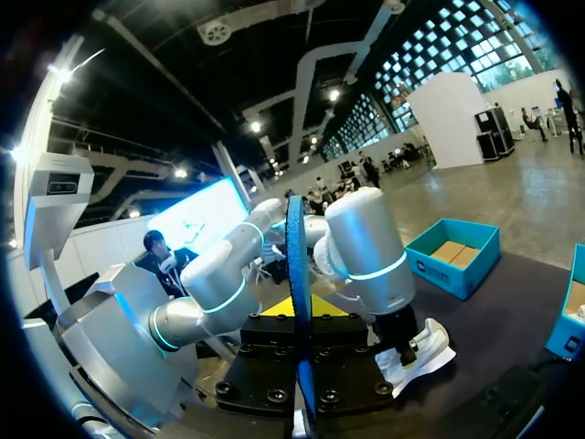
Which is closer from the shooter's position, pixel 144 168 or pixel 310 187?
pixel 144 168

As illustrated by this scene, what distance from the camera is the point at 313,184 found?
6.943 m

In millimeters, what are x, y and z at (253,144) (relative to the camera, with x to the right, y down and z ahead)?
(-1920, -2995, 6513)

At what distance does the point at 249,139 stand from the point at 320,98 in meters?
2.946

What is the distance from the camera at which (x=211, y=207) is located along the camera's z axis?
1.757 m

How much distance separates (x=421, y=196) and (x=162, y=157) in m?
7.444

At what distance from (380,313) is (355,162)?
291.64 inches

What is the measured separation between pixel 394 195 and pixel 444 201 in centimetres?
215.8

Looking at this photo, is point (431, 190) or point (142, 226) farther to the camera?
point (431, 190)

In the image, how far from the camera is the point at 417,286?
27.91 inches

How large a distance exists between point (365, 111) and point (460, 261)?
753.5 centimetres

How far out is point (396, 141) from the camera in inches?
254.20

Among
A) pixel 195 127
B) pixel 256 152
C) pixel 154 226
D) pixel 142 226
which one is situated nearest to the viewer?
pixel 154 226

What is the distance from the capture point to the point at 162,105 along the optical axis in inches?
119.89

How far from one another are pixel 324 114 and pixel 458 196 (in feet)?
18.993

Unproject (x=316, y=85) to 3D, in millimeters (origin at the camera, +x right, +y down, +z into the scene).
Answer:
(364, -4527, 5061)

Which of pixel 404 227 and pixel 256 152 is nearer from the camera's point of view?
pixel 404 227

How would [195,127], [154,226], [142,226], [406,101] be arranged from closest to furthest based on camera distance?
1. [154,226]
2. [142,226]
3. [195,127]
4. [406,101]

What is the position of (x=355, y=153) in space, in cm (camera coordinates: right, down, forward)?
(192.4, -278.2, 694.2)

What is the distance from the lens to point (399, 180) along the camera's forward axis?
6.052 m

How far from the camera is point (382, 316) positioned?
0.876 ft

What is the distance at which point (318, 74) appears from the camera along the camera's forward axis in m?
4.622

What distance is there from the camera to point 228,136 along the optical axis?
18.677 feet
